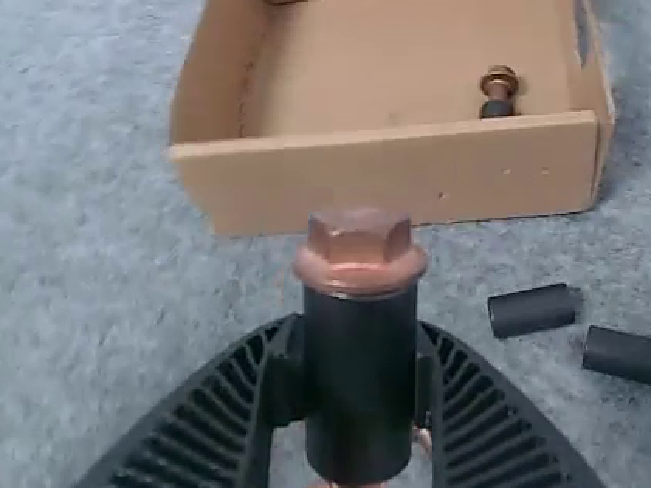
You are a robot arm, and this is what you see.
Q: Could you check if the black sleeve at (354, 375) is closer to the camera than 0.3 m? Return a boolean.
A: true
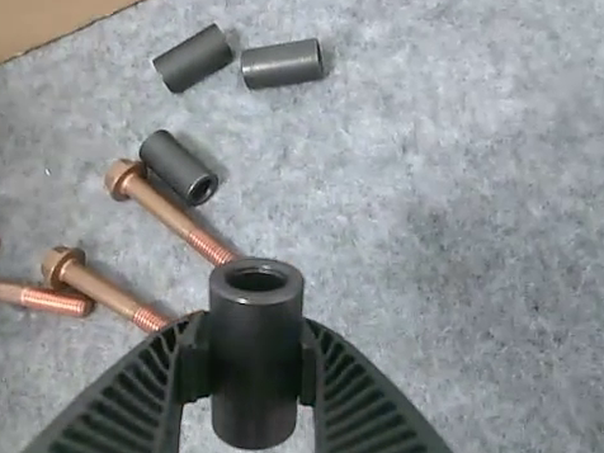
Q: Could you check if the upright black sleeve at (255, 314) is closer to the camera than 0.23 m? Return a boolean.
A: true
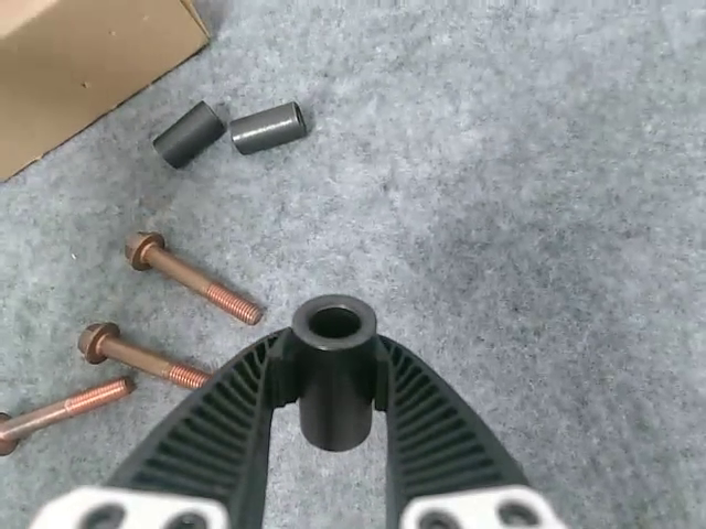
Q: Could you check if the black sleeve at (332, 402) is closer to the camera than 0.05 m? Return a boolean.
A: false
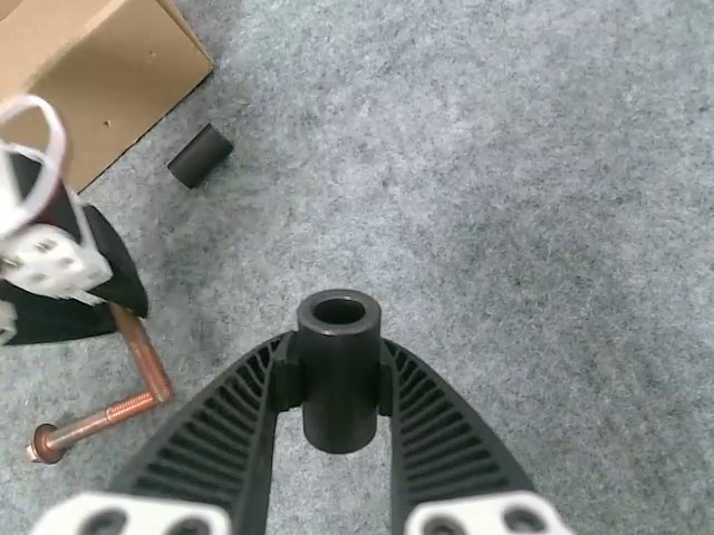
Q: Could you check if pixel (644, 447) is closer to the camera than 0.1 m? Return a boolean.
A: false
